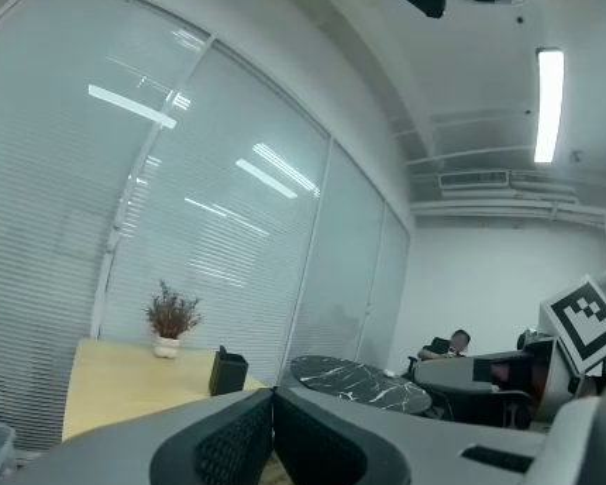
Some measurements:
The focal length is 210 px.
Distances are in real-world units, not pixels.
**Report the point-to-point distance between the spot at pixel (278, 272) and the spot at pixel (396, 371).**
Best guess: 9 feet.

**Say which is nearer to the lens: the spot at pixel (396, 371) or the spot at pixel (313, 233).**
That's the spot at pixel (313, 233).

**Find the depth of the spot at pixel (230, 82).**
4 feet, roughly.

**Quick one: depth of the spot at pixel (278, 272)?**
Close to 4 feet.

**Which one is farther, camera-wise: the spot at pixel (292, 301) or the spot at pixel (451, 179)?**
Probably the spot at pixel (451, 179).

